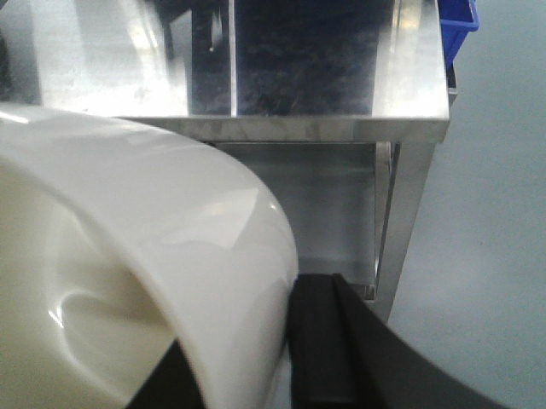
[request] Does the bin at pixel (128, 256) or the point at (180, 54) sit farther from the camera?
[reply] The point at (180, 54) is the more distant one.
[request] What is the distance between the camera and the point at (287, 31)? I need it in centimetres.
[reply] Its depth is about 54.4 centimetres.
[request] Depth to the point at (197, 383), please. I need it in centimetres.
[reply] I'd say 7.3 centimetres.
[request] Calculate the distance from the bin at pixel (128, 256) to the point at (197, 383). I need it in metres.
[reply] Close to 0.025 metres.
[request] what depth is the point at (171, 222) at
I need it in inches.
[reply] Looks like 3.2 inches.
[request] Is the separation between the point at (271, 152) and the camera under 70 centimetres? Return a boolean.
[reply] False
